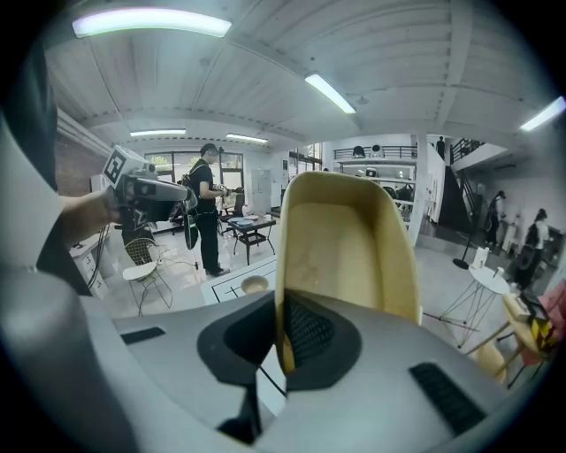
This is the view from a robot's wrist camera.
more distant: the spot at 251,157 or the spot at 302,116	the spot at 251,157
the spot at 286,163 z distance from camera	5.84m
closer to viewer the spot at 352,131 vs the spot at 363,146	the spot at 352,131
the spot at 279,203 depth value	6.02m
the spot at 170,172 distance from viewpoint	3.50m
